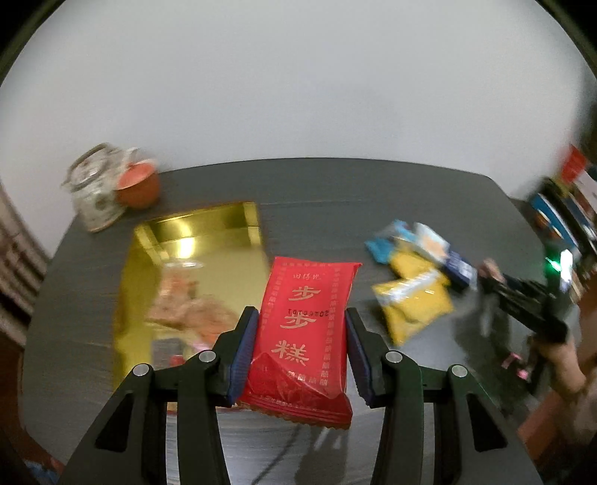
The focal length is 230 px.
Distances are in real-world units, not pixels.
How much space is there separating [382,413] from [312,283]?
17.5 centimetres

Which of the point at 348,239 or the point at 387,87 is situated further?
the point at 387,87

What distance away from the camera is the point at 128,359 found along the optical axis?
0.574 feet

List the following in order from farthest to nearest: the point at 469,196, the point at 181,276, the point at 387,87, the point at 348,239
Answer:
the point at 469,196, the point at 387,87, the point at 348,239, the point at 181,276

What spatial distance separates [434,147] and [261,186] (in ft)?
1.478

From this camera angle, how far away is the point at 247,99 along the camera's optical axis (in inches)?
14.04

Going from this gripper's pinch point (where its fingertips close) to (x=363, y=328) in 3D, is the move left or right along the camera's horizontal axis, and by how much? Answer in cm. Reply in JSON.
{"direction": "right", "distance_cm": 2.8}

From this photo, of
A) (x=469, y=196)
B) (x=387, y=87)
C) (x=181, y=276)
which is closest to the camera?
(x=181, y=276)

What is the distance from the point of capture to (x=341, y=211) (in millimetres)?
359

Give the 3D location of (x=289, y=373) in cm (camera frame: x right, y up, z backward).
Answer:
(-0.5, -5.4, -9.4)

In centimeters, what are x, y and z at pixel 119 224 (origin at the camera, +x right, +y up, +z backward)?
(-33.2, 5.2, -32.5)

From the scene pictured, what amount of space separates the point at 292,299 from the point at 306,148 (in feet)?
1.383

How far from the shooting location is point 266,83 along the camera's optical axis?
0.338 metres

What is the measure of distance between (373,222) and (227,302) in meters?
0.244

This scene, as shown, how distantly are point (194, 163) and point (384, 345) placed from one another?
0.502 metres

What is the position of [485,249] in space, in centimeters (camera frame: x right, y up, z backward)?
(35.2, 0.7, -33.2)

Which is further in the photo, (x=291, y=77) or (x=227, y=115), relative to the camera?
(x=227, y=115)

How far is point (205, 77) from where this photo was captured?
305 mm

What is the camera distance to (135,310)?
220mm

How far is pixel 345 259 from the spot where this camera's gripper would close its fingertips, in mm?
183

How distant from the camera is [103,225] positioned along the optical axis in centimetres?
31.3

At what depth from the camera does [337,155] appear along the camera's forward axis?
0.481m

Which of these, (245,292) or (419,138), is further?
(419,138)

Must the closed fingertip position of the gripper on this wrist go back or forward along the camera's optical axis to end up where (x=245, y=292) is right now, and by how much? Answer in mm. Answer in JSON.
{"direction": "forward", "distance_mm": 129}

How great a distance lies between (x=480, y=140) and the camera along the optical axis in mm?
454

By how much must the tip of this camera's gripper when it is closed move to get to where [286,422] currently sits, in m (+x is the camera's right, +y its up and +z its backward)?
(-0.013, -0.128, -0.047)

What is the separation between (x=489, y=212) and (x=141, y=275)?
697 millimetres
